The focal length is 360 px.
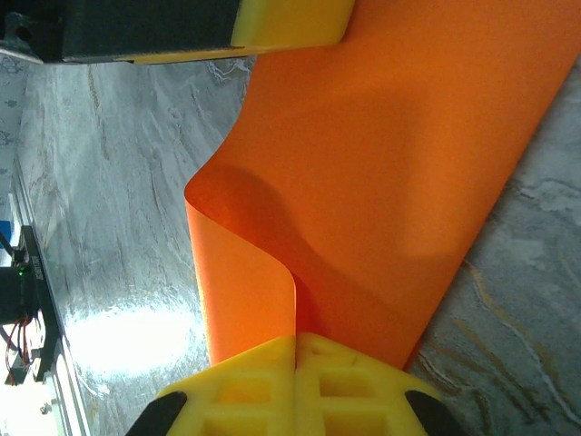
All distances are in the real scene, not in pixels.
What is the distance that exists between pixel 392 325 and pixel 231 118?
3.90 inches

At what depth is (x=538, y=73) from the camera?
0.067 meters

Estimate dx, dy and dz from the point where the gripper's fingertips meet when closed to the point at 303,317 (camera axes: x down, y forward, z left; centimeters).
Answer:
(-0.8, 0.7, -0.2)

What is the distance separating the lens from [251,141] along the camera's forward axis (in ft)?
0.404

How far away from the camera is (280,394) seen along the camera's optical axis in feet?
0.207

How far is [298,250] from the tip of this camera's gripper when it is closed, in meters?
0.028

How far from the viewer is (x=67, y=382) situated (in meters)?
0.295

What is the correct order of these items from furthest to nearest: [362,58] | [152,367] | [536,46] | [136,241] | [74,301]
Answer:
[74,301]
[136,241]
[152,367]
[362,58]
[536,46]

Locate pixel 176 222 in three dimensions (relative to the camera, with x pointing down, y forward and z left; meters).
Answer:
(0.002, 0.170, 0.055)

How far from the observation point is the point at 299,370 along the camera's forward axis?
0.071 metres

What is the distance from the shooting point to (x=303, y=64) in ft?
0.355

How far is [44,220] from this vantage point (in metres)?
0.392

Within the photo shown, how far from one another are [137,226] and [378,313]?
16.3cm

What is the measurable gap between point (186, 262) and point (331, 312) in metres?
0.089

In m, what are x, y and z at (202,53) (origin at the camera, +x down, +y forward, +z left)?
(-0.038, 0.081, 0.020)

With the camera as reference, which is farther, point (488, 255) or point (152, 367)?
point (152, 367)

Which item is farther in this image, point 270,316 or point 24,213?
point 24,213

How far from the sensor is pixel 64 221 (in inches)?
12.93

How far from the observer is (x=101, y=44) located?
0.074 metres

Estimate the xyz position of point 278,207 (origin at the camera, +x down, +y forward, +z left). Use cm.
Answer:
(-0.3, 11.2, 0.4)

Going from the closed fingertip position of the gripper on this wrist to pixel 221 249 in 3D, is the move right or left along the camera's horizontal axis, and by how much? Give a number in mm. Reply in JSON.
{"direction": "left", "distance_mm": 27}

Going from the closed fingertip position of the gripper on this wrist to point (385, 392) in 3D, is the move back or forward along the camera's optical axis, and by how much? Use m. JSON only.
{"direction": "back", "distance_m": 0.030}

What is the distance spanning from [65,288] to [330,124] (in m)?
0.312

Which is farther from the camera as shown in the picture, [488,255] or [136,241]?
[136,241]

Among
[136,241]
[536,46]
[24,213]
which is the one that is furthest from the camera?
[24,213]

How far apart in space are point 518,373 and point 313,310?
49 millimetres

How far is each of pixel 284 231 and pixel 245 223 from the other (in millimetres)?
19
